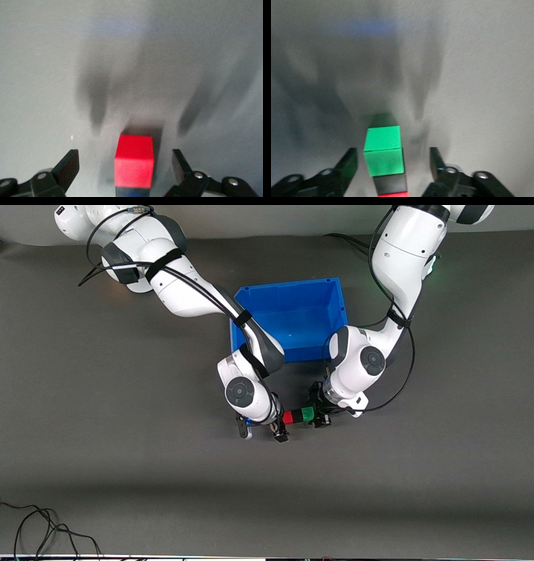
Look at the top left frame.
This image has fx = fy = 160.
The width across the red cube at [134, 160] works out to 3.4 cm.
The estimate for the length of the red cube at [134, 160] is 4.8 cm.
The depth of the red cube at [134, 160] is 13.6 cm.
